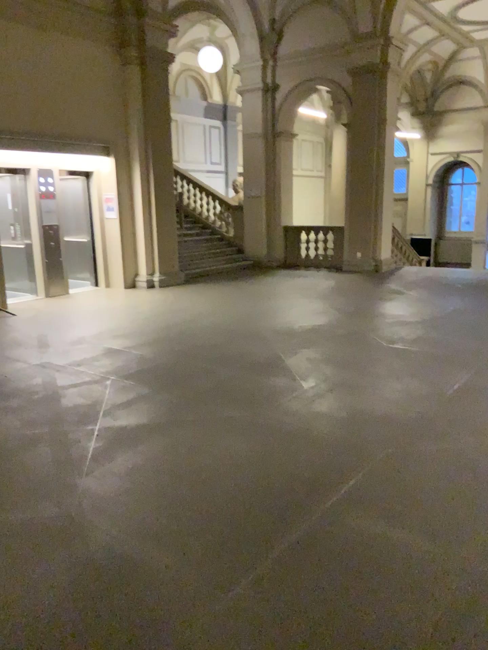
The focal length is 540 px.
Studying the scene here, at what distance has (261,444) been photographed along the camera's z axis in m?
3.54

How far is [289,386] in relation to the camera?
4625 mm

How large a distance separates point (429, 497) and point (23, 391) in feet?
10.9

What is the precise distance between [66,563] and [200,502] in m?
0.74

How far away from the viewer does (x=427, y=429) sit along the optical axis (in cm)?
372

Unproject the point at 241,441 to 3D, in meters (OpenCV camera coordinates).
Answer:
(-0.01, 0.82, 3.58)

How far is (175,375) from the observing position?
4.94 meters

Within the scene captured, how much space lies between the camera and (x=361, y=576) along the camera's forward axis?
2.26m

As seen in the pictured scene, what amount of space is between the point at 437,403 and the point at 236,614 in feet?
8.66

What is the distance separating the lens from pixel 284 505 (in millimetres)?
2818

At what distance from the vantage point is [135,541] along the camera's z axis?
254cm

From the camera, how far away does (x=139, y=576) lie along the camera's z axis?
2.30 meters

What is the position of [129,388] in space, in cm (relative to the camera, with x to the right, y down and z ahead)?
(-96, 60, 461)

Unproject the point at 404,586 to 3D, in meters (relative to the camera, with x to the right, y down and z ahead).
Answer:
(0.65, 1.09, 2.19)

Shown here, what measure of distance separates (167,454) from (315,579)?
4.62ft

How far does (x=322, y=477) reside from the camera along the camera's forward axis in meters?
3.10

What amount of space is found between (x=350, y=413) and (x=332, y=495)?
1174 mm

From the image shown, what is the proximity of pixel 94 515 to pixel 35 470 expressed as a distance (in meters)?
0.69
